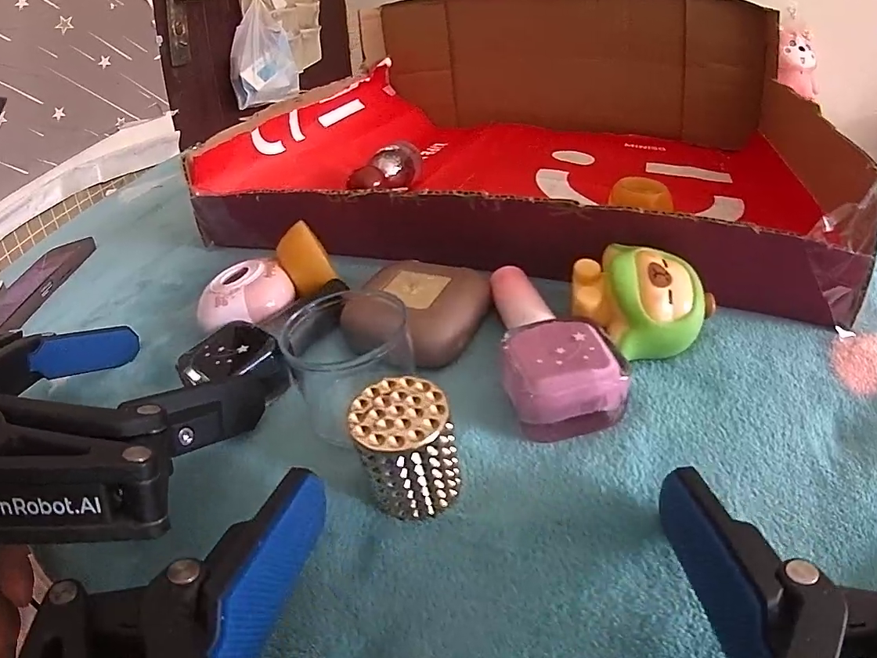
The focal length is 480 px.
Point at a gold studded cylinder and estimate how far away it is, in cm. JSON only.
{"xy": [400, 427], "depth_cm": 11.0}
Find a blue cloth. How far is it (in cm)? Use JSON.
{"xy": [517, 653], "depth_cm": 9.0}
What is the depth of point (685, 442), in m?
0.135
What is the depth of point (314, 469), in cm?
13.4
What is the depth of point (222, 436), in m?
0.126
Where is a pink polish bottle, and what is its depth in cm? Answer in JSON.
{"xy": [565, 381], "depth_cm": 13.6}
